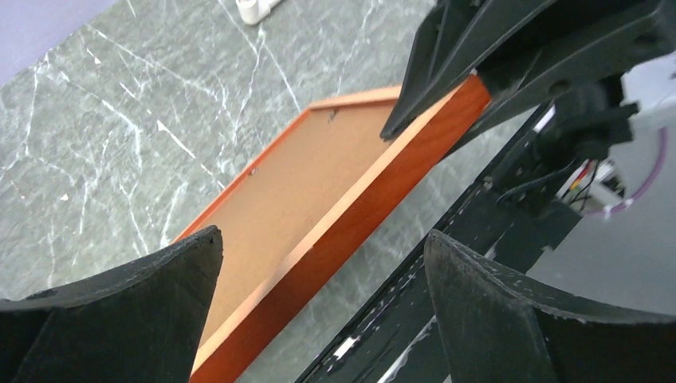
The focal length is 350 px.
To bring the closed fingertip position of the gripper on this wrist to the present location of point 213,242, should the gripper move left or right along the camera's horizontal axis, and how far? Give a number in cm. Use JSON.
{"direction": "left", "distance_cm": 4.3}

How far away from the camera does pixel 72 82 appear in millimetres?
588

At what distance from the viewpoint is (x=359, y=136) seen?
256mm

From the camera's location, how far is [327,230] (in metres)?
0.16

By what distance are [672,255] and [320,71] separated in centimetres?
54.8

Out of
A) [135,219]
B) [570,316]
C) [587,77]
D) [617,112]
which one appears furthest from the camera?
[135,219]

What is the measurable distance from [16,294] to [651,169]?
2.959 feet

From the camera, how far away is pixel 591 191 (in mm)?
469

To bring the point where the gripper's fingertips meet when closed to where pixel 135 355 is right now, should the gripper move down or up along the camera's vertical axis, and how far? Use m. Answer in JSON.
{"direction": "down", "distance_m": 0.023}

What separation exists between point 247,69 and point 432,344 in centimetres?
50.0

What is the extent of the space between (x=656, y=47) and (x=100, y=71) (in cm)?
72.3

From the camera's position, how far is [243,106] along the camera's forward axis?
55.2cm

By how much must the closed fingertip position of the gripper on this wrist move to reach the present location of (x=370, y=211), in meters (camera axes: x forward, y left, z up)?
(0.015, -0.022, 0.009)

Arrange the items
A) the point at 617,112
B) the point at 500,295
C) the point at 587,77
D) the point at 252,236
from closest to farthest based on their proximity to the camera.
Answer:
1. the point at 500,295
2. the point at 587,77
3. the point at 252,236
4. the point at 617,112

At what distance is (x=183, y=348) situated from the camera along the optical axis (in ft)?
0.37

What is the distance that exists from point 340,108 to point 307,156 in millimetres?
70

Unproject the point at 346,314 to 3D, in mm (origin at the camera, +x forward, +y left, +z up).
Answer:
(443, -12, -156)

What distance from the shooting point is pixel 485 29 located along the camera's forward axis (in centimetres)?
15.5

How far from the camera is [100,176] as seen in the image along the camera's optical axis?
1.729 ft

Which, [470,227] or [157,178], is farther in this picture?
[157,178]

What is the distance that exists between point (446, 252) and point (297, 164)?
217 millimetres

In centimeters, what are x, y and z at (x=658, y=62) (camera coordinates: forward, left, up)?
(33.0, -31.1, 12.7)

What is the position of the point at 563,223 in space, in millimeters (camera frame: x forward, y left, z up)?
(457, -303, -40)

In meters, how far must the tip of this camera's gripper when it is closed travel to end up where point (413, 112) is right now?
0.08

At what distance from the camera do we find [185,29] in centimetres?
61.0

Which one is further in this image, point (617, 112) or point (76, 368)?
point (617, 112)

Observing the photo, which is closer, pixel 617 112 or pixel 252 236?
pixel 252 236
